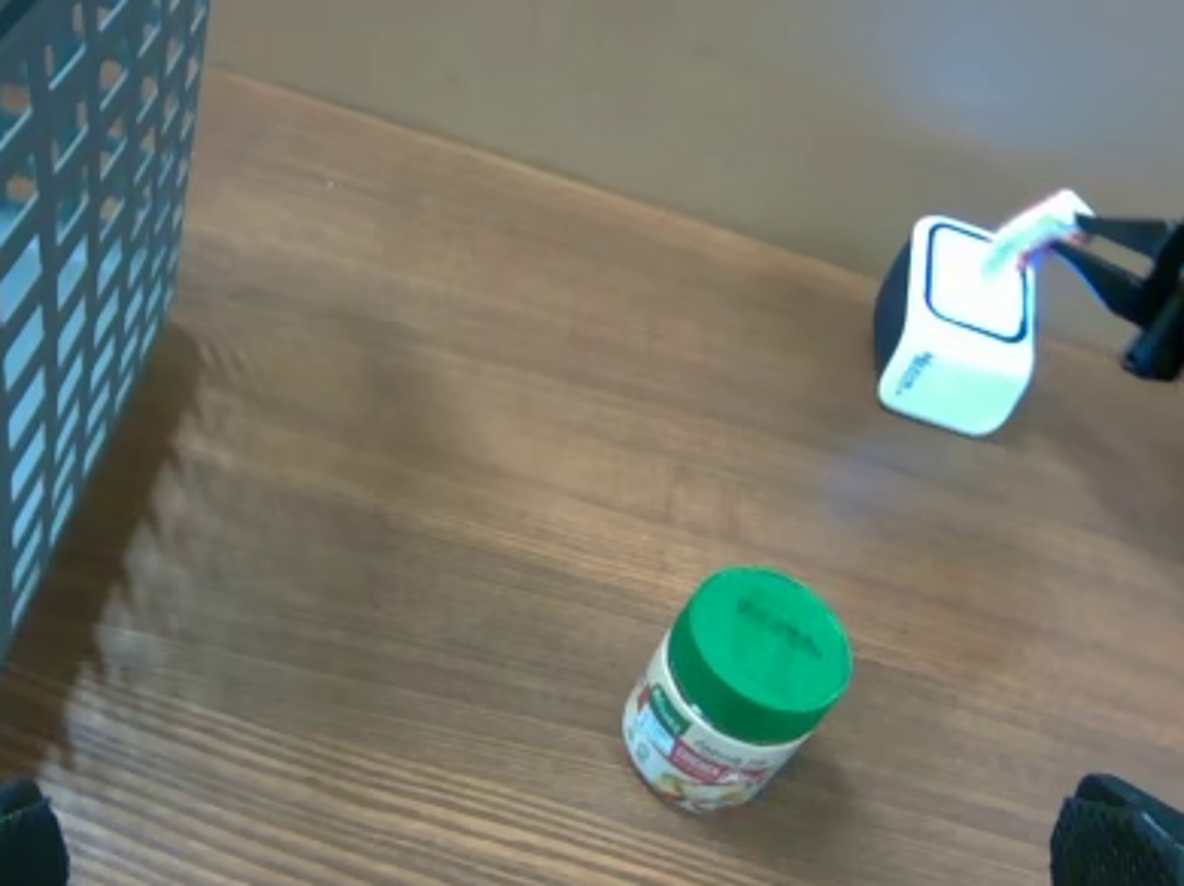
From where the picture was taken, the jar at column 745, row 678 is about 35.5 centimetres away.
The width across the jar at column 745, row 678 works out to 6.2 centimetres.
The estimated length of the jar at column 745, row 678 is 10.2 centimetres.
